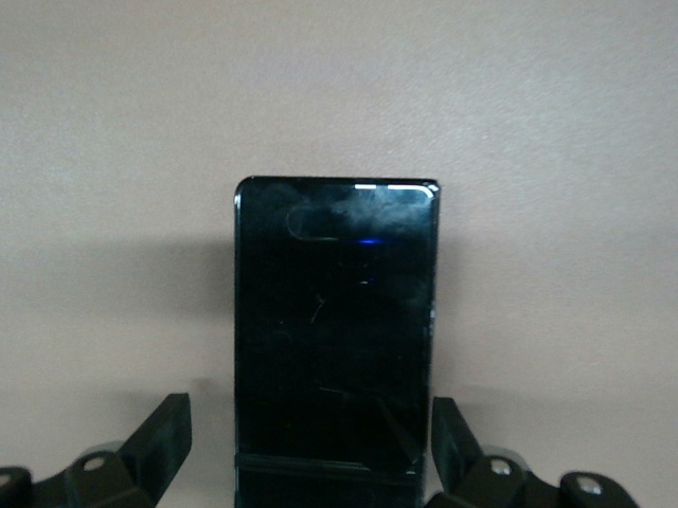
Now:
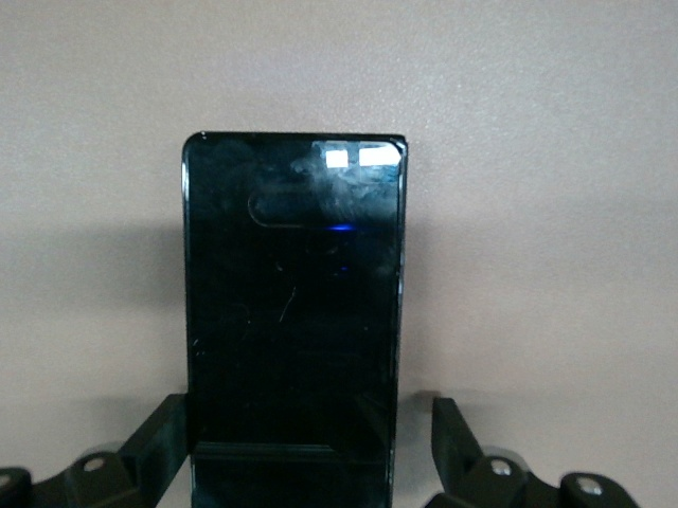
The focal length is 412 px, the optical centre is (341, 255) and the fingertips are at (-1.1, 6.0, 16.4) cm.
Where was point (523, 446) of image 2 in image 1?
[536, 447]
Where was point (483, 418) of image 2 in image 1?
[500, 423]
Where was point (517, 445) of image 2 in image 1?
[530, 446]
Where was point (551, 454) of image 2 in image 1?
[562, 456]
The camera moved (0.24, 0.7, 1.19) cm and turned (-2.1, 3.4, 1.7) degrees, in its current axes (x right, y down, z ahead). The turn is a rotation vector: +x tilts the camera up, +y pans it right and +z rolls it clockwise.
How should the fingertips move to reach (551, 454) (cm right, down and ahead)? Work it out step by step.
In image 1: (562, 456)
Lens distortion: too large to triangulate
Estimated depth ≈ 15.3 cm
Right of the camera = (x - centre x) × depth / focal length = (551 - 341) × 15.3 / 412 = 7.8 cm
Down from the camera = (y - centre y) × depth / focal length = (454 - 255) × 15.3 / 412 = 7.4 cm
Offset = (right, down, depth) - fingertips = (7.8, 7.4, 15.3) - (-1.1, 6.0, 16.4) = (8.9, 1.4, -1.1) cm
Between the fingers? no
